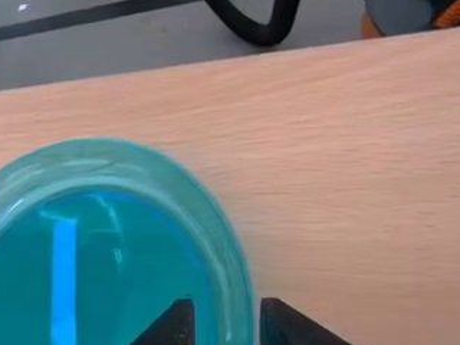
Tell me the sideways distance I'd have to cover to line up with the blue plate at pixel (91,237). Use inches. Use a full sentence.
To line the gripper up with the blue plate at pixel (91,237), it needs to move 2.0 in left.

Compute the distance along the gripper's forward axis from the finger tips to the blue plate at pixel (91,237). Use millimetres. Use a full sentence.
Ignoring sideways offset, the blue plate at pixel (91,237) is ahead of the fingertips along the gripper's axis by 84 mm.

